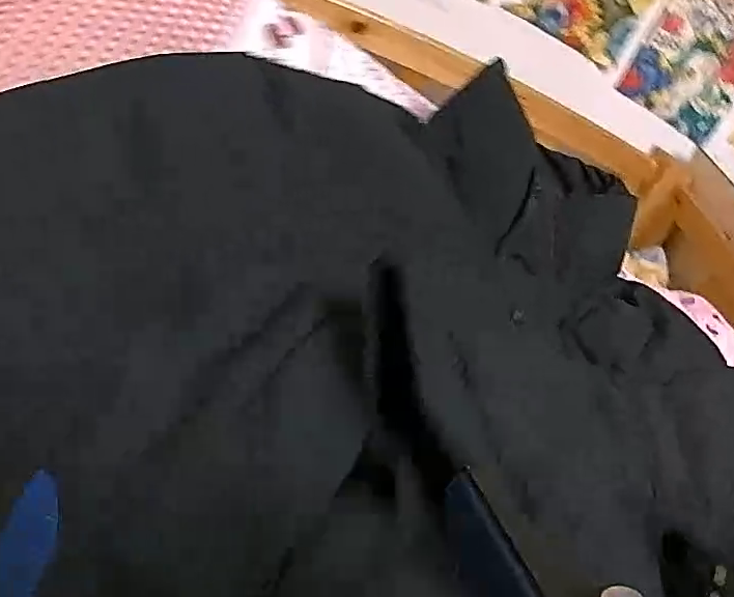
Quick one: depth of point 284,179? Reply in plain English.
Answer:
Looks like 29.0cm.
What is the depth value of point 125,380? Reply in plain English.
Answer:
Somewhere near 18.2cm.
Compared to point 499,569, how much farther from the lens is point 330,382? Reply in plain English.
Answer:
My estimate is 12.6cm.
